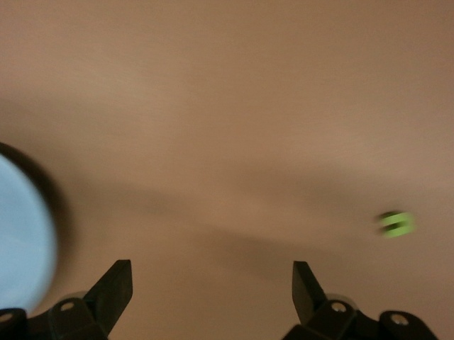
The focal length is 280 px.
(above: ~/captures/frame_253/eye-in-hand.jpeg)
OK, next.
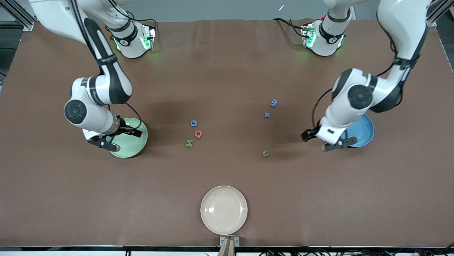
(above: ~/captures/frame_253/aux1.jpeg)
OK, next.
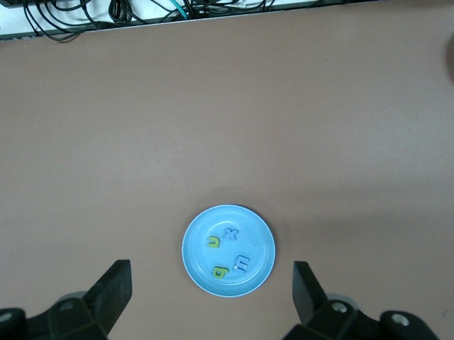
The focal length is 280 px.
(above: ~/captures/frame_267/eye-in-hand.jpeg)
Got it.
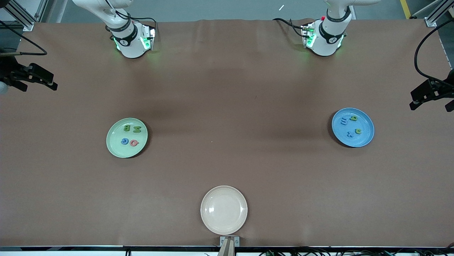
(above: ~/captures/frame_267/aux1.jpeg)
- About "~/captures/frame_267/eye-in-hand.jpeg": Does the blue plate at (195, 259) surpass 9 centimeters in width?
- yes
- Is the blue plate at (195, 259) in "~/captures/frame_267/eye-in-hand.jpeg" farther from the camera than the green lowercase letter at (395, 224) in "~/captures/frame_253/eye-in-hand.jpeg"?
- yes
